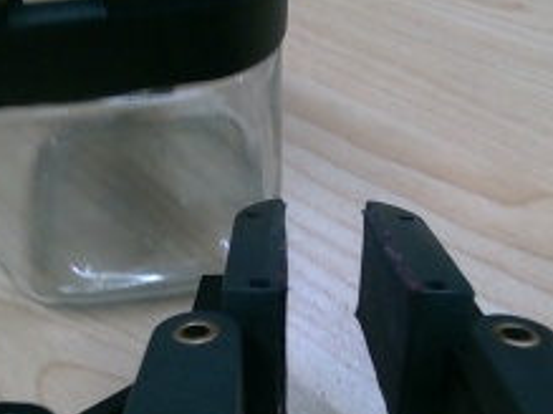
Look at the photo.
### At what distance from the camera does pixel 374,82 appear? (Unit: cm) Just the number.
19.9

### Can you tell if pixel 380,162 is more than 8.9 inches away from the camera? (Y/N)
N.

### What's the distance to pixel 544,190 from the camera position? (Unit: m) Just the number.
0.165

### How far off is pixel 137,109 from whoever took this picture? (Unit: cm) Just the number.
9.5

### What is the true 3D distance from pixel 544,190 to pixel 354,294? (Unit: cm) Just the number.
7.0

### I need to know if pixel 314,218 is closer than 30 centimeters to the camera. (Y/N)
Y.

